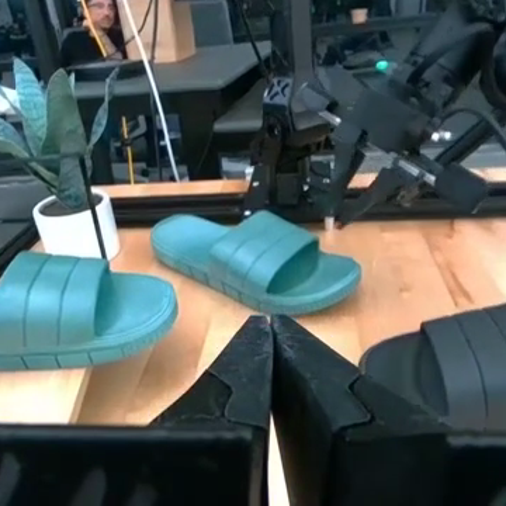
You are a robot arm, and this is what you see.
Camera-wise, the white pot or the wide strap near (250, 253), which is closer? wide strap
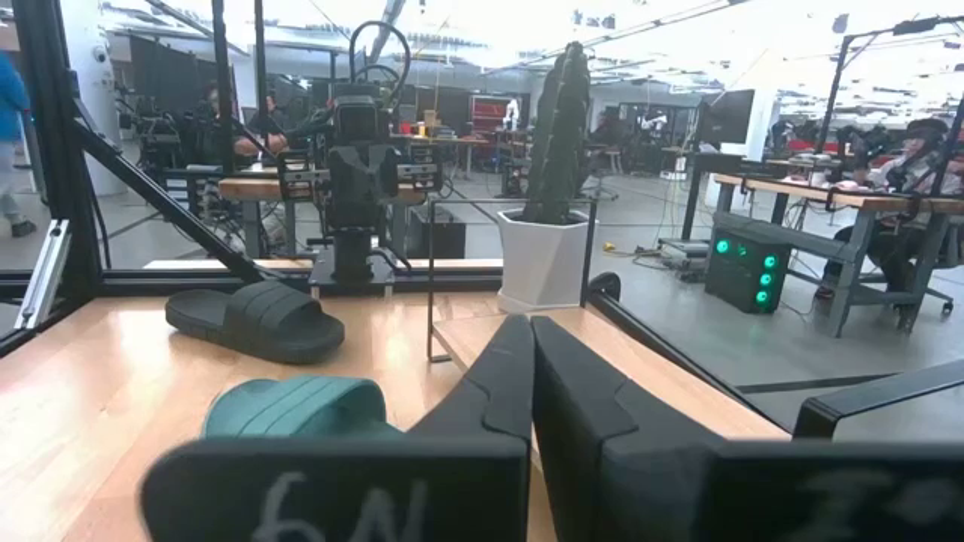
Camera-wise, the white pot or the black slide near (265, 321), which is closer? black slide
